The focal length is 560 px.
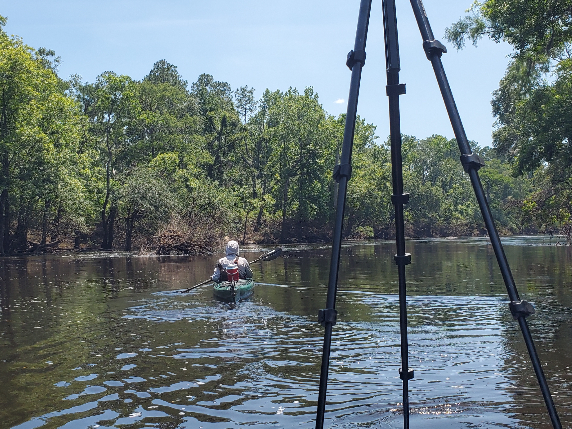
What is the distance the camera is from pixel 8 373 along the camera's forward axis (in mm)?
6914

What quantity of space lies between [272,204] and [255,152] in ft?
45.4

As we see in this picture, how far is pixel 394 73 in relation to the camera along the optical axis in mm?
3177

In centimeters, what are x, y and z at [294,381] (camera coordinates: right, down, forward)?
(10, 188, 627)

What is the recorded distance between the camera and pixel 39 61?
41.2m

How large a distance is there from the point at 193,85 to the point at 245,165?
56.2ft

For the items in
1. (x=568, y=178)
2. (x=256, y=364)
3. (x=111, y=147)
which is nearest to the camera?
(x=256, y=364)

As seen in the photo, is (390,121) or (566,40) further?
(566,40)

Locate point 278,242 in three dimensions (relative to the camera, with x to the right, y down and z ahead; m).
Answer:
(-0.80, 2.86, 57.81)

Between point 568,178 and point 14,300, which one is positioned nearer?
point 14,300

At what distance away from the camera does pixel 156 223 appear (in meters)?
41.8

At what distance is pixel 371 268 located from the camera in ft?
74.8

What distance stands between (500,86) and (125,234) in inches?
1321

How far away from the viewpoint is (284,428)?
472 cm

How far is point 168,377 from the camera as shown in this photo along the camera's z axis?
657 centimetres

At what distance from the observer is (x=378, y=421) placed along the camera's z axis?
4729mm

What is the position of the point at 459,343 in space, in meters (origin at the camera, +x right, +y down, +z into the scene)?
(2.50, 1.86, 8.07)

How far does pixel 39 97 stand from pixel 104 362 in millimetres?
38338

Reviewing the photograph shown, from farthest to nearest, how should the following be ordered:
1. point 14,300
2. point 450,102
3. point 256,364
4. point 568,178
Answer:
point 568,178 → point 14,300 → point 256,364 → point 450,102

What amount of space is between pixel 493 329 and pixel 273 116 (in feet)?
186

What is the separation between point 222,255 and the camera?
35032 mm

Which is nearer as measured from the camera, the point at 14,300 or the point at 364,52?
the point at 364,52

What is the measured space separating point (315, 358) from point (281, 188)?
53.2m
